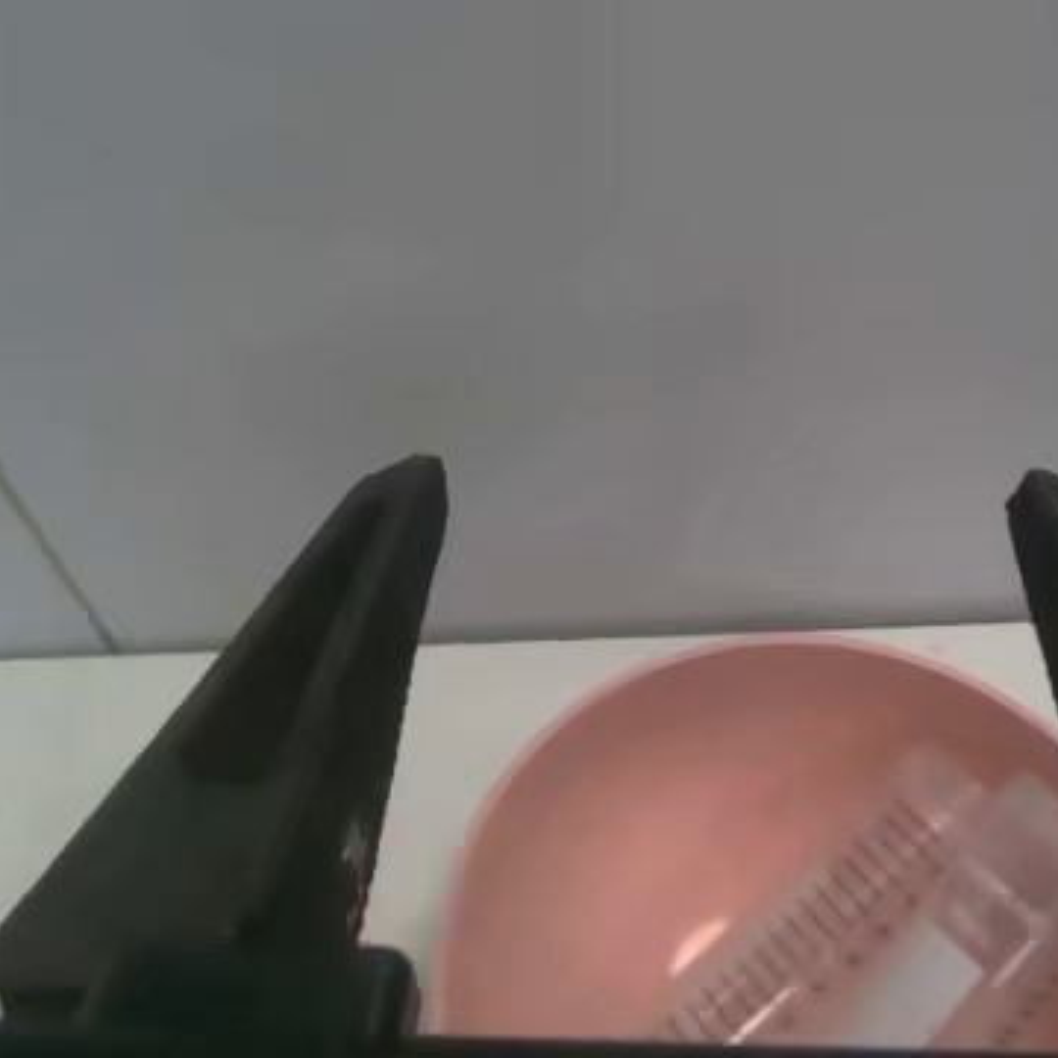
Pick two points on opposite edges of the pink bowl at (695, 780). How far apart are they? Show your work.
Real span ~ 13.1 cm
Edges: (438, 958), (964, 677)
Span in the image = sqrt((964 - 438)**2 + (958 - 677)**2) = 596 px
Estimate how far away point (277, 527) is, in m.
0.289
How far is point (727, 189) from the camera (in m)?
0.218
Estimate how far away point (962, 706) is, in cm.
22.6
